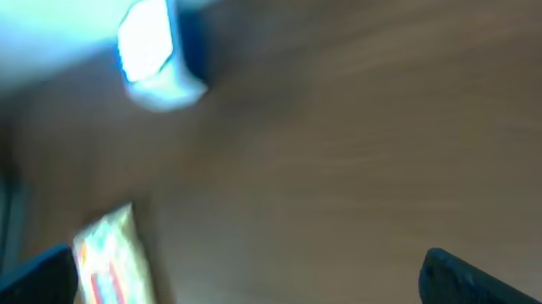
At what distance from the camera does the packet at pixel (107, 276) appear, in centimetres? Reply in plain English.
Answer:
Seen from the camera, the packet at pixel (107, 276) lies at a depth of 45.7cm.
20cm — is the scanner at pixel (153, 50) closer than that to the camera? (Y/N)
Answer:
N
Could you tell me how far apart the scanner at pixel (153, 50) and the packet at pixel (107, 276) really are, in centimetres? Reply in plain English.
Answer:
The direct distance between the scanner at pixel (153, 50) and the packet at pixel (107, 276) works out to 29.8cm.
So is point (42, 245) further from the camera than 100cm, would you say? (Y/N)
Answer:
N
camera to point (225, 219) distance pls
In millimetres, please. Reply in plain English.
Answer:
In camera coordinates, point (225, 219) has a depth of 416mm.
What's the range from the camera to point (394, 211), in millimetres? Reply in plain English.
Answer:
From the viewpoint of this photo, point (394, 211) is 324mm away.
